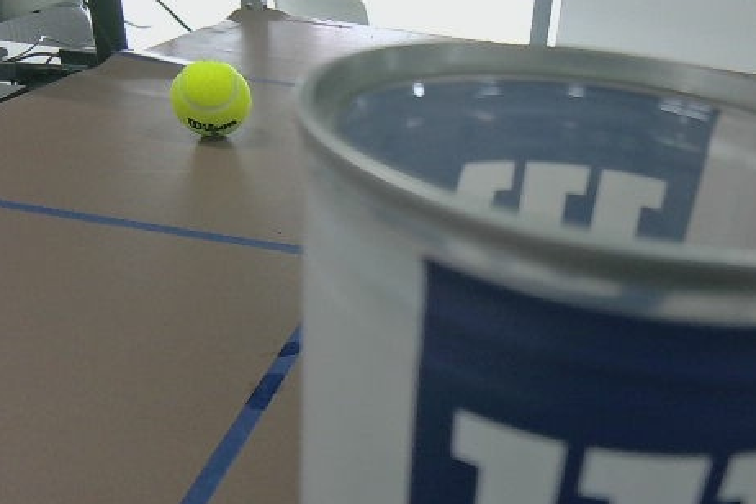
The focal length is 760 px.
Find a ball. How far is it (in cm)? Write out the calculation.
Pixel: (208, 92)
Edges: (182, 69), (237, 125)
Span in the image = sqrt((237 - 182)^2 + (125 - 69)^2) = 78 px
True span: about 6.5 cm
Depth = focal length * true span / span in the image = 760 * 6.5 / 78 = 63.3 cm
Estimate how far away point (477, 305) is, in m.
0.11
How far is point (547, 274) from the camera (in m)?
0.11
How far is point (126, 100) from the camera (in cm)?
75.5
